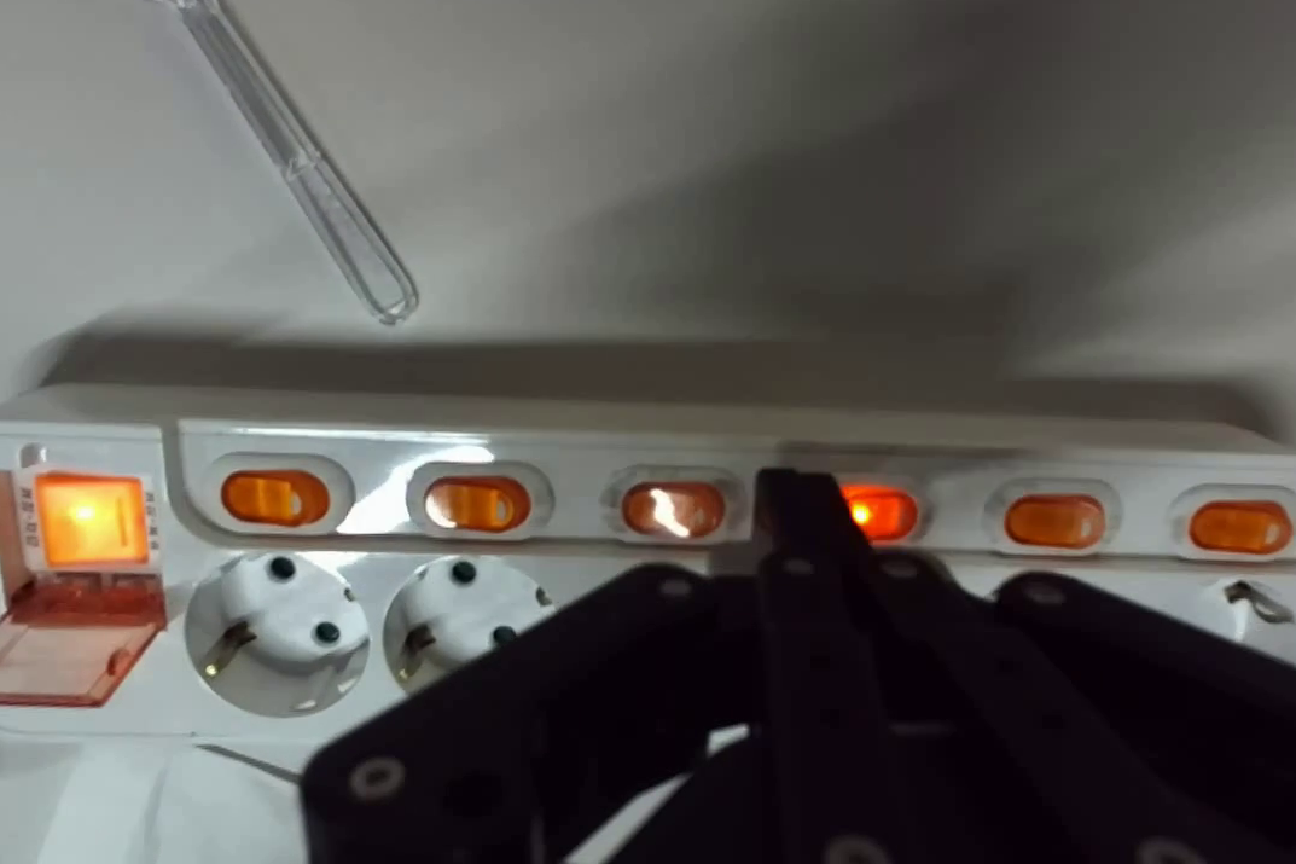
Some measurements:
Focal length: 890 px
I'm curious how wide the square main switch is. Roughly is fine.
0.02 m
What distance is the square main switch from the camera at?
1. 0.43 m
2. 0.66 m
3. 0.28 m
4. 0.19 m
4.
